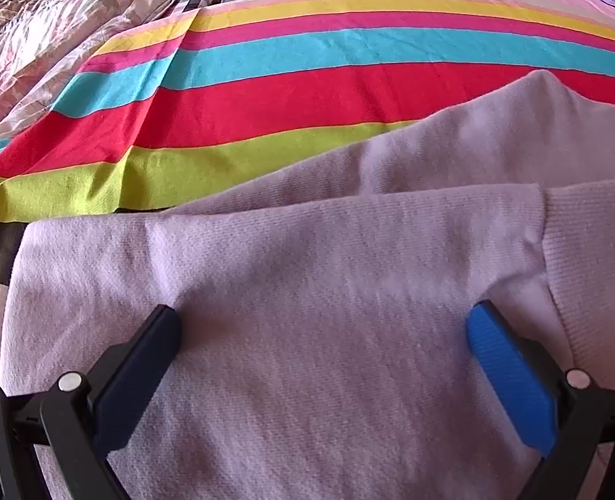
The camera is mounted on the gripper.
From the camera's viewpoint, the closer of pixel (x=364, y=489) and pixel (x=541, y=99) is pixel (x=364, y=489).
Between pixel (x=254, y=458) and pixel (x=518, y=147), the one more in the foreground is pixel (x=254, y=458).
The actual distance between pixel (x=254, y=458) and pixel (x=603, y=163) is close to 23 cm.
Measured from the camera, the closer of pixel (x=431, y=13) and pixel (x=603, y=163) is pixel (x=603, y=163).
